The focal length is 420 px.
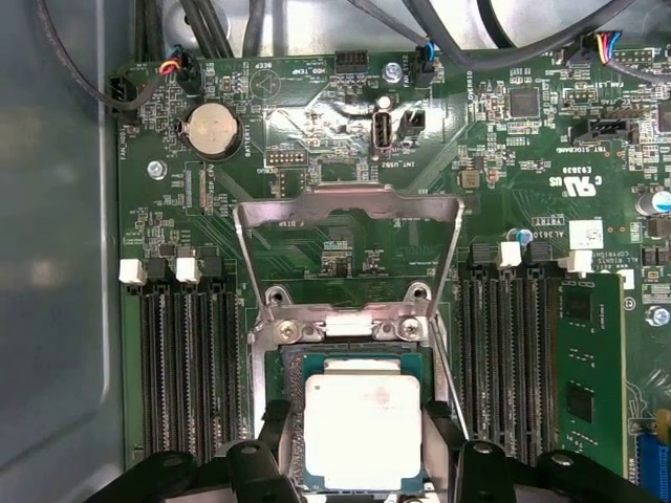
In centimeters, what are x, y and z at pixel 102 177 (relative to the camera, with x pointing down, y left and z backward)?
(-3.0, 8.9, -15.9)

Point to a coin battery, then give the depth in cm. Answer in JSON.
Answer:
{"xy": [212, 128], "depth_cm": 16.0}

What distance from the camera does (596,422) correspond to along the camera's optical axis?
137 mm

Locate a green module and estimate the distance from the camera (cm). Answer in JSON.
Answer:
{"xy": [587, 367], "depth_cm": 14.0}

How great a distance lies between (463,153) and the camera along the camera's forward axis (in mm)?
163

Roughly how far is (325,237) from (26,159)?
0.099 metres

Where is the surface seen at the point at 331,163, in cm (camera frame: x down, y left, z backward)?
(-3.6, 0.0, -16.4)

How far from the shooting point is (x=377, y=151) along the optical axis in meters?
0.163

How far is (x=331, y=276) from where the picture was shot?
16.3cm

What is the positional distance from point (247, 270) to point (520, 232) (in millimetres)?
105

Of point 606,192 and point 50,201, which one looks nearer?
point 50,201

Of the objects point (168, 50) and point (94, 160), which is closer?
point (94, 160)

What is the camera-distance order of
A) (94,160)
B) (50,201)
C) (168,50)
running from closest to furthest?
(50,201), (94,160), (168,50)

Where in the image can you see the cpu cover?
[346,202]

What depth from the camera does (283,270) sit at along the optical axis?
16.4cm

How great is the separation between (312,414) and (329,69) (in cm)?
13.4

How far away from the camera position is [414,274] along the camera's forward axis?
163mm

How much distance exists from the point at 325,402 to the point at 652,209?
143 mm

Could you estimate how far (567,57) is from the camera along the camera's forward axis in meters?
0.161

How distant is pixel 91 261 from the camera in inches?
5.96
